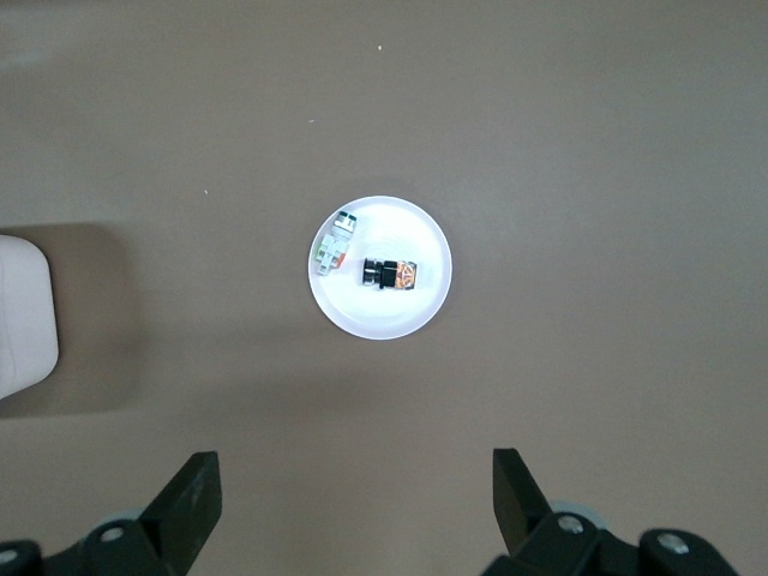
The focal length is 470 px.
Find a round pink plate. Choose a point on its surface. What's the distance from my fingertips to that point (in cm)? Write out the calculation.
Where the fingertips would meet: pixel (356, 459), depth ≈ 16.4 cm
Round pink plate: pixel (384, 317), depth ≈ 61.7 cm
Forward = object depth - fingertip depth = 61.7 - 16.4 = 45.3 cm
Right of the fingertips ≈ 0.8 cm
Down from the fingertips ≈ -2.3 cm
Distance = √(forward² + right² + down²) = √(45.3² + 0.8² + (-2.3)²) = 45.4 cm
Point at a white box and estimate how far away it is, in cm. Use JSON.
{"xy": [24, 312], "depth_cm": 55.5}
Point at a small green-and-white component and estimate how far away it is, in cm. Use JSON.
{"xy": [333, 249], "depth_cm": 57.9}
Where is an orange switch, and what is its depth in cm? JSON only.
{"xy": [390, 274], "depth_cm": 58.8}
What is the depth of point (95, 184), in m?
0.616
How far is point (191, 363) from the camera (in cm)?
62.7
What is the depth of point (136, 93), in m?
0.609
